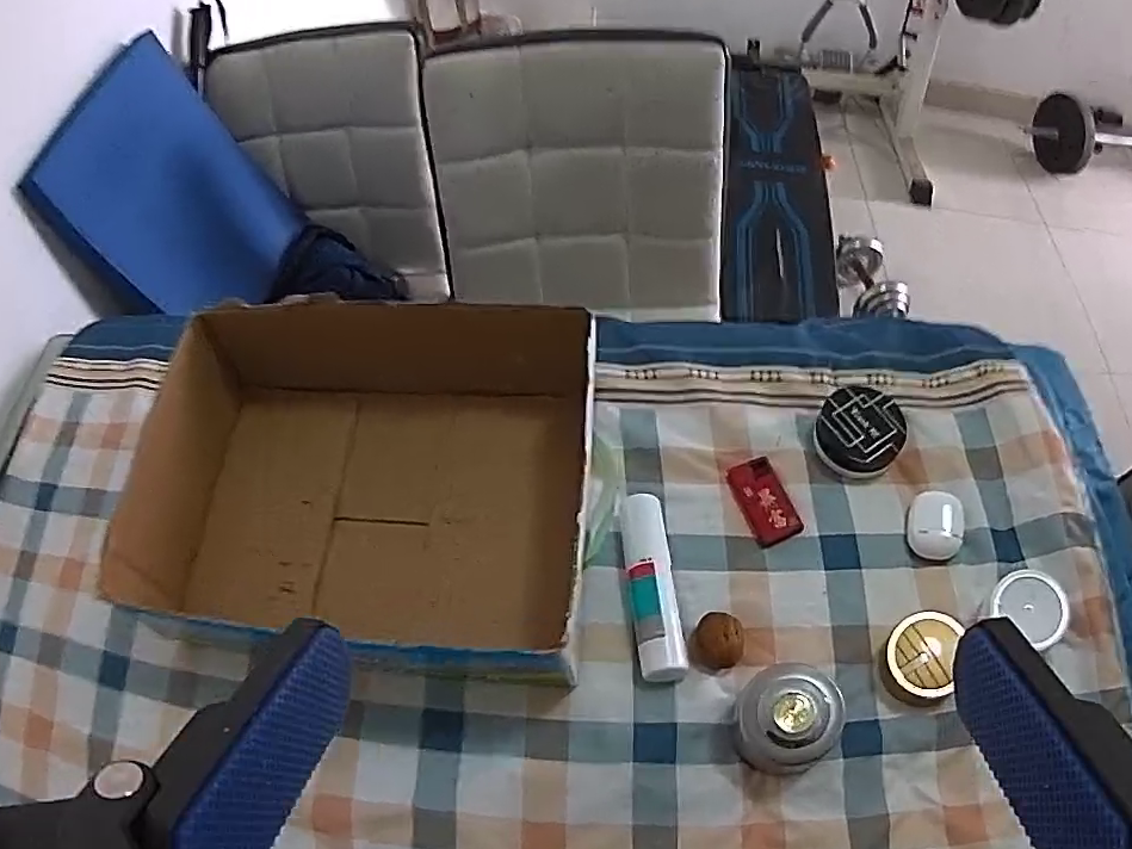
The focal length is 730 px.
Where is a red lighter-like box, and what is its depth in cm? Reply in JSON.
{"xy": [754, 482], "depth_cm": 61.6}
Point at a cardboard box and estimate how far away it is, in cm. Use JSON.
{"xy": [377, 471], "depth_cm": 58.2}
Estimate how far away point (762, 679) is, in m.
0.513
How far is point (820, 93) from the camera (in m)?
2.100
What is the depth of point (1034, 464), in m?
0.621
